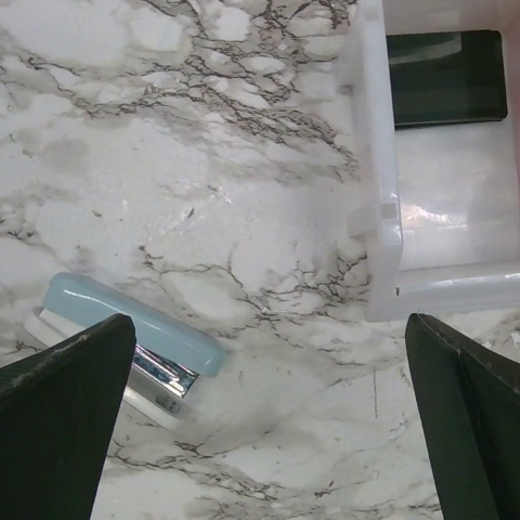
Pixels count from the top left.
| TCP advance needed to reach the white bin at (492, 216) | 0.128 metres |
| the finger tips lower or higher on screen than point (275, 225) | lower |
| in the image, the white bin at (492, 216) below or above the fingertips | above |
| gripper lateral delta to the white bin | right by 0.131 metres |
